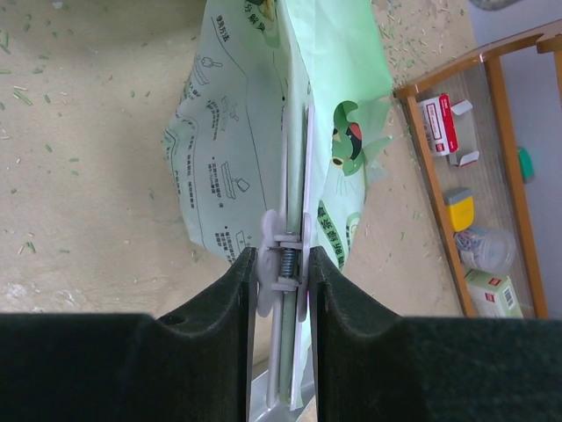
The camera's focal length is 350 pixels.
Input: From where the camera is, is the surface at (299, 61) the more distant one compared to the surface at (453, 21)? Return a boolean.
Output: false
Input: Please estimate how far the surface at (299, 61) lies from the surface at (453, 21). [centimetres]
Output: Estimated: 40.5 cm.
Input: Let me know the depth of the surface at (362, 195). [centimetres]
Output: The camera is 27.8 cm from the surface at (362, 195).
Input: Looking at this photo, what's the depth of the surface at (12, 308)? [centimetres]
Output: Close to 26.1 cm.
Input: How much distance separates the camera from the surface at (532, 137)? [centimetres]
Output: It's 50.1 cm away.
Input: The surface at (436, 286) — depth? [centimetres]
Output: 47.8 cm from the camera.
